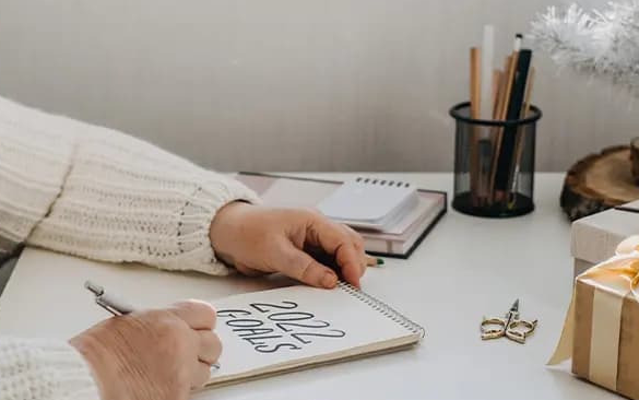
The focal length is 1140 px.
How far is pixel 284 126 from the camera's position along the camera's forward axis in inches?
68.4

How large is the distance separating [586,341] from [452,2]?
0.81 meters

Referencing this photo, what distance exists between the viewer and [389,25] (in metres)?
1.69

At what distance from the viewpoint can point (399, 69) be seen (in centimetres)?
171

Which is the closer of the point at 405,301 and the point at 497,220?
the point at 405,301

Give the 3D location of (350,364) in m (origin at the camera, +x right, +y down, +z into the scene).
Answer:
(0.03, 0.15, 1.04)

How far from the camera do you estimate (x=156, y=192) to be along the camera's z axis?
1.34 meters

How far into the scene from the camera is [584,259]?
3.75ft

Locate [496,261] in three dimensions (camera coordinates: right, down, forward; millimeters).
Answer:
(200, 70, 1302)

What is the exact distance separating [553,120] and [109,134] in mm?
680

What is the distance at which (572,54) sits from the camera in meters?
1.45

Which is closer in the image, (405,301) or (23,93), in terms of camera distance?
(405,301)

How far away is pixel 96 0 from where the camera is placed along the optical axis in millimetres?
1675

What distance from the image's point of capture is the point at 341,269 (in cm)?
123

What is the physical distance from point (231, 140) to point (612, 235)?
77 centimetres

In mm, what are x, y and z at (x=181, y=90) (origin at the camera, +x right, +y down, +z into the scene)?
(-209, -167, 1718)

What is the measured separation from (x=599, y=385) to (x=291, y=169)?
840 mm

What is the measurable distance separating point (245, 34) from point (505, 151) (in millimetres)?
469

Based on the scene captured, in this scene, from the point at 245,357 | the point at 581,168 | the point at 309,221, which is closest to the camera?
the point at 245,357

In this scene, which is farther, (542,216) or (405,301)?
(542,216)

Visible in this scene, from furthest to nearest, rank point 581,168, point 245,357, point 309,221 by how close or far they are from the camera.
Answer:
point 581,168
point 309,221
point 245,357

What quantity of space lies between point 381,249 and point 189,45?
54cm

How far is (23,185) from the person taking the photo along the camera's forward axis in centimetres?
136
